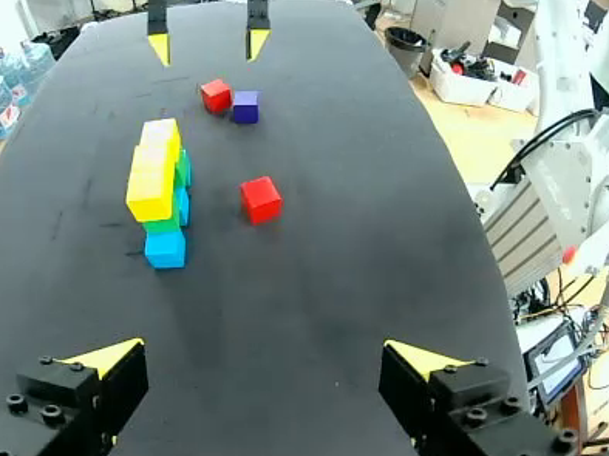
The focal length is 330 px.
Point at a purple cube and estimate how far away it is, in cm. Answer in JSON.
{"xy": [244, 99], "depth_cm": 38.5}
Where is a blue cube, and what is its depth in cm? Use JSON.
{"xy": [163, 246], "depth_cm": 27.9}
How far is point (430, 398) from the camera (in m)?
0.067
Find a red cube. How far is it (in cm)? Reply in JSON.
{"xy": [258, 195], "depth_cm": 30.7}
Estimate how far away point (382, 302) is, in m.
0.279
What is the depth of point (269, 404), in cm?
23.6
